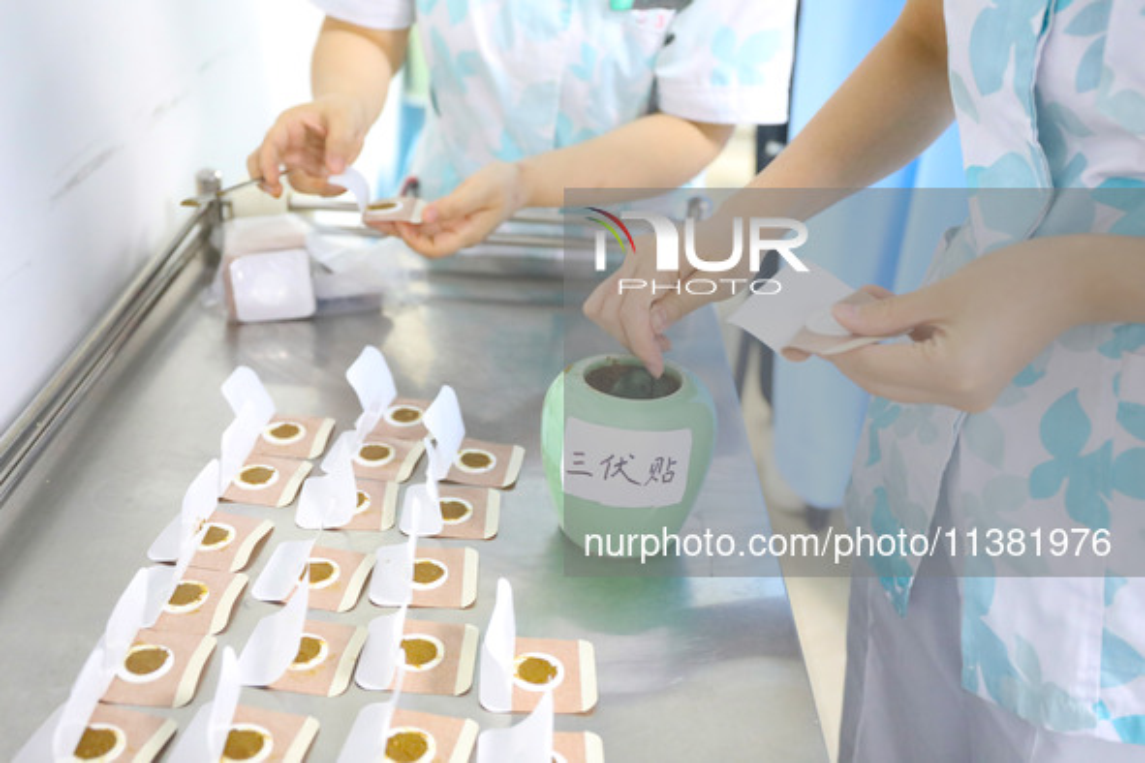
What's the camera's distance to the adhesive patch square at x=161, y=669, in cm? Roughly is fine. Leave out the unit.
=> 96
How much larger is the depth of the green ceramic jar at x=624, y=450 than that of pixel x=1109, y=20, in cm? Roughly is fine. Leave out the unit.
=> 14
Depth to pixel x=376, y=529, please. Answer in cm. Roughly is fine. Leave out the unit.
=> 109
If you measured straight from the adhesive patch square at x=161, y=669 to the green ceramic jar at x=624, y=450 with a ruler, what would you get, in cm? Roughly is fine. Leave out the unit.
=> 31
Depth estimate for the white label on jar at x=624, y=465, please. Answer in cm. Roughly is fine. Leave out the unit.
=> 106
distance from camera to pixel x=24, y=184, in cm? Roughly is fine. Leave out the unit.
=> 117
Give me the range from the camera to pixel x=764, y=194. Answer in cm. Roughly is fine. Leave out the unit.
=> 118
